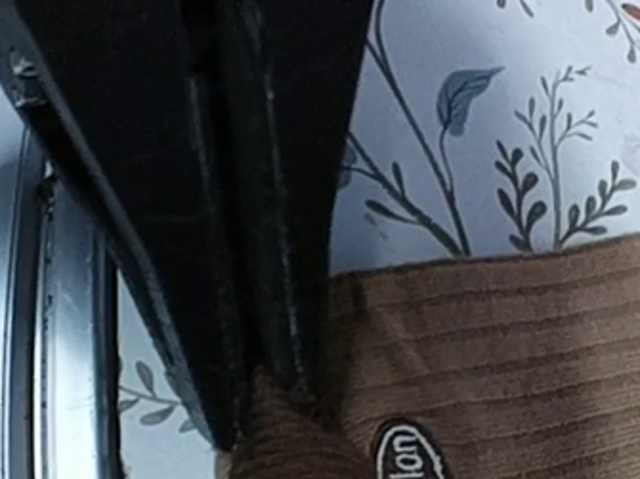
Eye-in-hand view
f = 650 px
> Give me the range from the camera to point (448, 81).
Around 0.156 m.
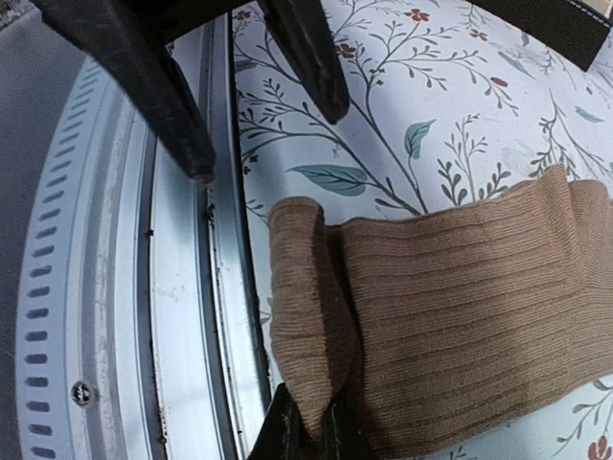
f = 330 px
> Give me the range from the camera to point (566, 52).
Around 0.167 m.
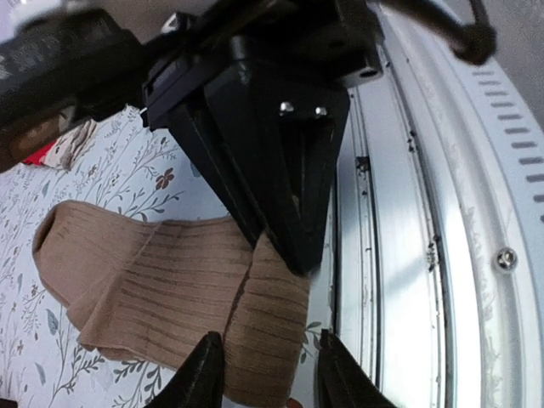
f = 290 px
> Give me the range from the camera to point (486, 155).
Around 0.120 m.
